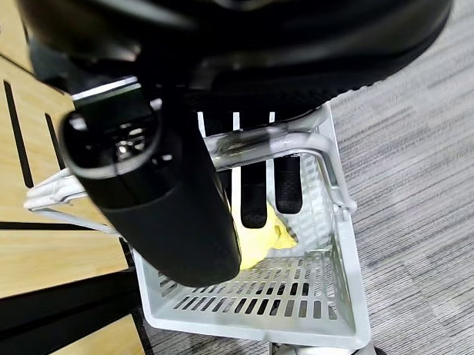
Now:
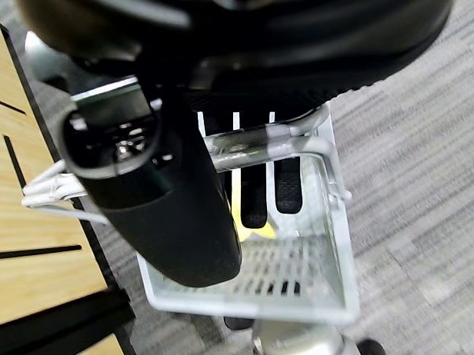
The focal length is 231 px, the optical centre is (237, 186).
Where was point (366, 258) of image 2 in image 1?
[379, 268]
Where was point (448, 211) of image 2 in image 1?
[465, 230]
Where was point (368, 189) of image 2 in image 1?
[388, 200]
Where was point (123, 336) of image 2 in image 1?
[137, 317]
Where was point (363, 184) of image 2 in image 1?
[383, 195]
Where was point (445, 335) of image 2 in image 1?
[450, 350]
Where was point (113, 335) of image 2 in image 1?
[130, 315]
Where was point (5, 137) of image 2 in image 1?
[44, 117]
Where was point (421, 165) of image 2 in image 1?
[442, 183]
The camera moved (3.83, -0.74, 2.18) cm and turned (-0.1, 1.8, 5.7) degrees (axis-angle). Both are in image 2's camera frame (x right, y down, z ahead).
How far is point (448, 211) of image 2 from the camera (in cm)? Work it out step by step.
Match in image 1: (465, 230)
Lens distortion: small
Without the rotation = (465, 230) rotated by (0.1, -1.8, -5.7) degrees = (454, 206)
Shift in x = 454 - 448 = 6 px, too small to triangulate
Depth by eye ~ 53.8 cm
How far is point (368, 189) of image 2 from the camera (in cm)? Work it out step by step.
Match in image 1: (388, 200)
Lens distortion: small
Without the rotation = (388, 200) rotated by (0.1, -1.8, -5.7) degrees = (378, 185)
Shift in x = 378 - 368 = 10 px
Pixels from centre = 378 - 237 = 141 px
Depth = (focal length * move right - pixels from centre * move ahead) / shift = (231 * 3.83 - 141 * 2.18) / 10 = (884.73 - 307.38) / 10 = 577.35 / 10 = 57.7 cm
